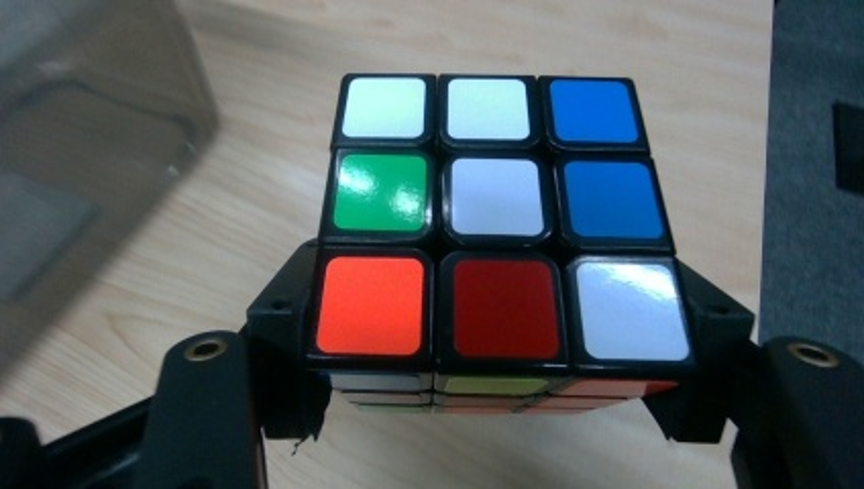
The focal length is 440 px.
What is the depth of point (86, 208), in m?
0.205
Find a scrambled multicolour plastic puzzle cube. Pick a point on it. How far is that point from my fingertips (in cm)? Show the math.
Where the fingertips would meet: at (466, 270), depth ≈ 11.2 cm
Scrambled multicolour plastic puzzle cube: at (500, 302), depth ≈ 6.9 cm
Ahead = object depth - fingertip depth = 6.9 - 11.2 = -4.3 cm
Right of the fingertips ≈ 0.2 cm
Down from the fingertips ≈ 0.3 cm
Distance = sqrt(ahead^2 + right^2 + down^2) = sqrt((-4.3)^2 + 0.2^2 + 0.3^2) = 4.3 cm
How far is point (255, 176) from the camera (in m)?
0.216
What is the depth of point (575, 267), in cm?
7.2
